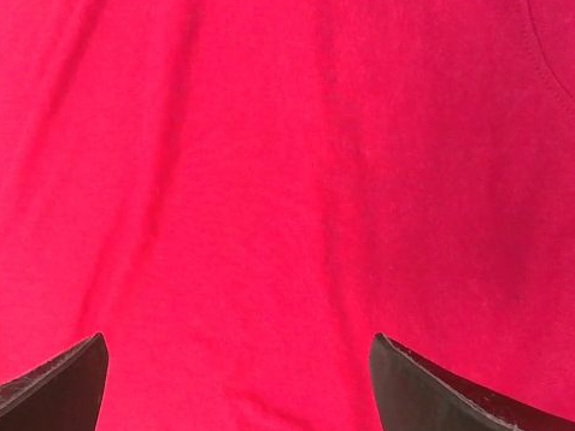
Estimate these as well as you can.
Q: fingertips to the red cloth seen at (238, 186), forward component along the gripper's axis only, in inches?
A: 4.6
